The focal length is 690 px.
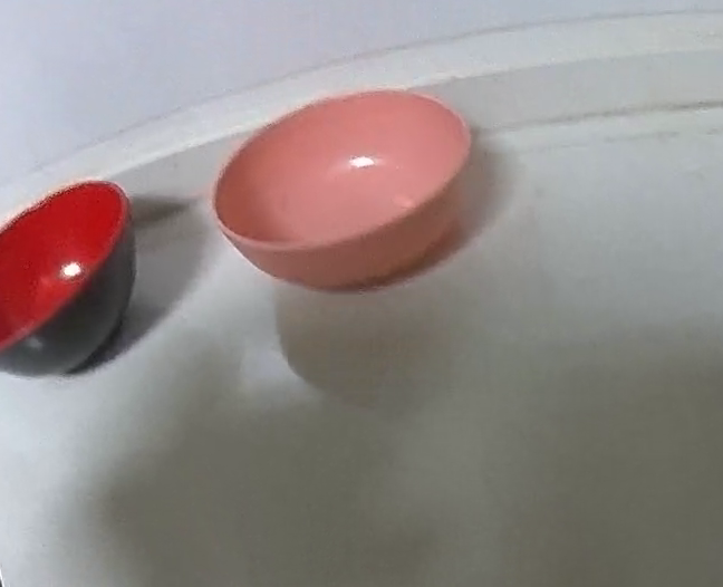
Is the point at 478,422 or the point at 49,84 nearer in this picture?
the point at 478,422

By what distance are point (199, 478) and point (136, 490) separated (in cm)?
3.2

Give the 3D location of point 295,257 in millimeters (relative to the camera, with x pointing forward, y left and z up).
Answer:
(287, 28, 16)

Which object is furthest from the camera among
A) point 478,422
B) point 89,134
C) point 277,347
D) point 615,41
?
point 89,134

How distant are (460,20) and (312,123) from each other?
0.100m

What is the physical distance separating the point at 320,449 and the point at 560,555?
106 mm

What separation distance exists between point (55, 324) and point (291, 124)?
15.8 cm

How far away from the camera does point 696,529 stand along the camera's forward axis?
207 millimetres

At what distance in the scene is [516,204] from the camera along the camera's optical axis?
350mm

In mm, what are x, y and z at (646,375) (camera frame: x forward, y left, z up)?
(257, -114, -31)

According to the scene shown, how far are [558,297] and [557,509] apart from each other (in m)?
0.104

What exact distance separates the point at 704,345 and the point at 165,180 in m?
0.317

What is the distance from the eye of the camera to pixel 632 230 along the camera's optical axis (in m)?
0.317

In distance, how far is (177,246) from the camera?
0.402 meters

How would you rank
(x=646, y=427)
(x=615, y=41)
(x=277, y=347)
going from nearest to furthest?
(x=646, y=427), (x=277, y=347), (x=615, y=41)

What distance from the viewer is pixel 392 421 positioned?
0.899 ft

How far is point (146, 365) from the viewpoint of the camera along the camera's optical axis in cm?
33.8

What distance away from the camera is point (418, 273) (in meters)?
0.330

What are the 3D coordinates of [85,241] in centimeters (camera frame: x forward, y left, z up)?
(36.8, 15.6, 3.5)

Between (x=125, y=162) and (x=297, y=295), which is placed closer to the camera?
(x=297, y=295)

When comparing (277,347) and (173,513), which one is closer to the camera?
(173,513)

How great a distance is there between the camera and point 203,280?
1.218 ft

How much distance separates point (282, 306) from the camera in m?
0.340
